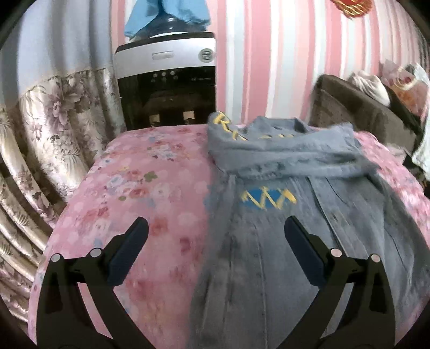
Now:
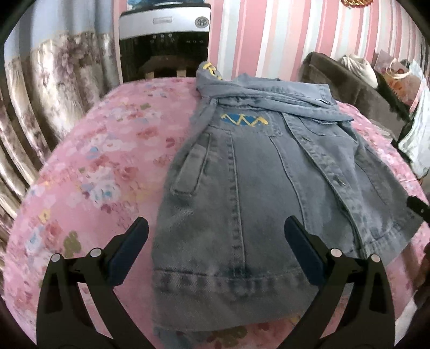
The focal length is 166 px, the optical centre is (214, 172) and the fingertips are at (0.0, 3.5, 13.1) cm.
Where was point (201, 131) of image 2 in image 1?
[222, 239]
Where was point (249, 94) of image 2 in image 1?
[272, 161]
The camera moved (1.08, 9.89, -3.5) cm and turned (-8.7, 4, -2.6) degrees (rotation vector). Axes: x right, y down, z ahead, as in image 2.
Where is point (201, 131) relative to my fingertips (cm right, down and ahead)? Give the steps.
Match in image 1: (222, 239)
Lens distortion: small
With the camera's turn undone = (222, 239) rotated by (8.7, -4, 2.6) degrees = (208, 211)
Parallax in y = 211 - 131 = 80 px
Pixels from centre = 211 - 172 = 39 px
Depth = (focal length * move down - pixels from centre * move ahead) / parallax = (166 * 9.89 - 39 * (-3.5)) / 80 = (1641.74 - (-136.5)) / 80 = 1778.24 / 80 = 22.2 cm
Right of the camera ~ -1.8 cm
Down from the camera ~ -5.7 cm
From the fingertips = (right, down, depth) - fingertips = (-1.8, -5.7, 22.2) - (0.0, 3.5, 13.1) = (-1.8, -9.2, 9.1) cm
Between the fingers? no
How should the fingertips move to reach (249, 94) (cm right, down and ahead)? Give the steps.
Match in image 1: (272, 161)
Lens distortion: too large to triangulate
Estimated depth ~ 29.9 cm
Right of the camera ~ 6.8 cm
Down from the camera ~ -15.6 cm
From the fingertips = (right, down, depth) - fingertips = (6.8, -15.6, 29.9) - (0.0, 3.5, 13.1) = (6.8, -19.1, 16.8) cm
Between the fingers? no
